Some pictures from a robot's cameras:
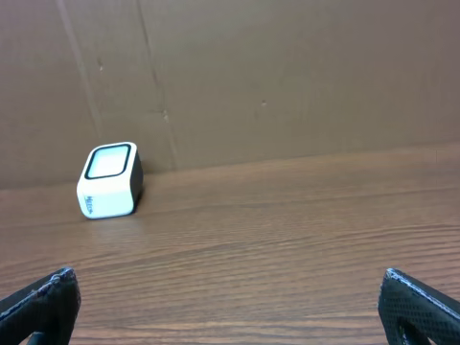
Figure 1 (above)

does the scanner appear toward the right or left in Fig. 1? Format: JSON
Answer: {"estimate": "left"}
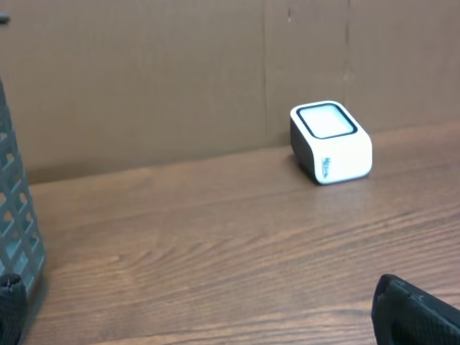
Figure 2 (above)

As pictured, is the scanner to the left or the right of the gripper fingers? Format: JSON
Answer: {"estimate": "right"}
